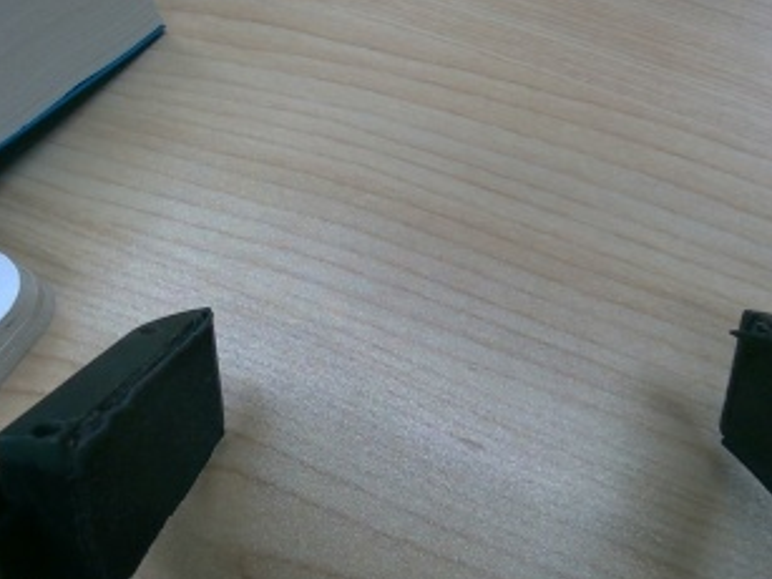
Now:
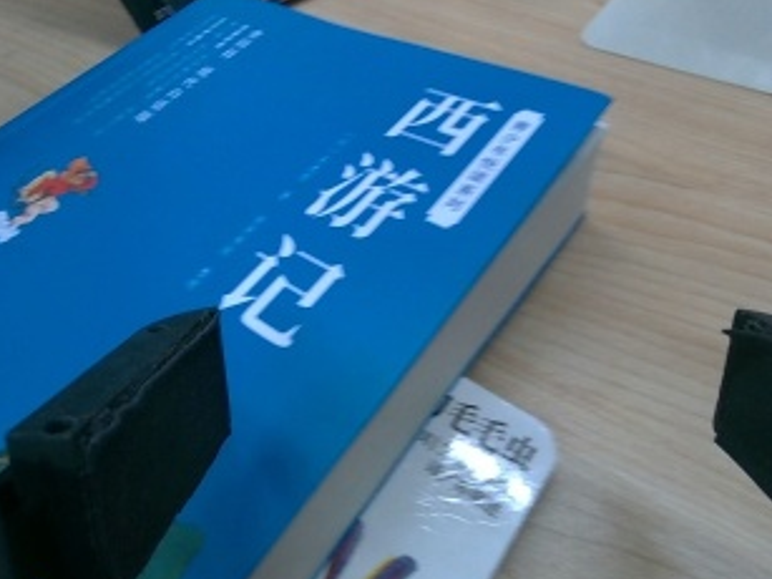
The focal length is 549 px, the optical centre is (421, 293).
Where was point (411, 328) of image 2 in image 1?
out of view
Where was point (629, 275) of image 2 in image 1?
[203, 93]
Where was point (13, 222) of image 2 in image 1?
out of view
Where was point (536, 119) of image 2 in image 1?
out of view
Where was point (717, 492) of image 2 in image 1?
[248, 319]
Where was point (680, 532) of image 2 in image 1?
hidden
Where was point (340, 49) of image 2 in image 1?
out of view
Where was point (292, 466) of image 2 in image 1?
out of view
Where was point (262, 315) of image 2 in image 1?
out of view
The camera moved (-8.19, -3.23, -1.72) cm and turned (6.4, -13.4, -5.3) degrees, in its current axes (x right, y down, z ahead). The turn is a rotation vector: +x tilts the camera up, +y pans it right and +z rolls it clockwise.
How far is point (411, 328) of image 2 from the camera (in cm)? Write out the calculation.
In image 1: out of view, so can't triangulate
Depth ≈ 11.5 cm
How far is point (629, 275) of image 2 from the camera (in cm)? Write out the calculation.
In image 1: (203, 93)
Lens distortion: small
Corrected for the turn = (203, 93) rotated by (-6.4, 13.4, 5.3) degrees = (361, 158)
Disparity in x = 361 - 629 = -268 px
Pixels from centre = 361 - 421 = -60 px
Depth = (focal length × move right - pixels from centre × move ahead) / disparity = (549 × (-8.19) - (-60) × (-1.72)) / (-268) = (-4496.31 - 103.2) / (-268) = -4599.51 / (-268) = 17.2 cm
